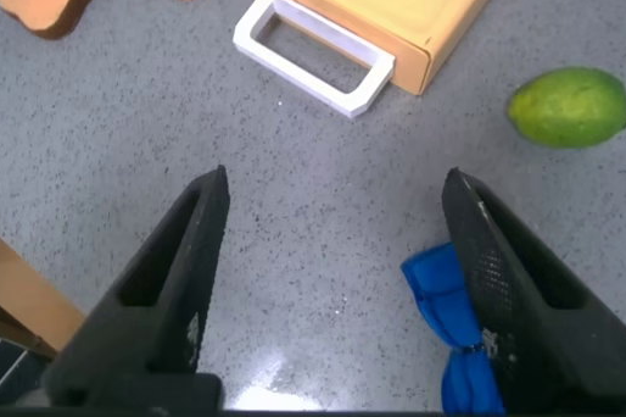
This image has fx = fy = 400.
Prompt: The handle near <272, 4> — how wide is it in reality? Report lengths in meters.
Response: 0.061

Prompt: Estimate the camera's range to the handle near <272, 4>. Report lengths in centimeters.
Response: 36.9

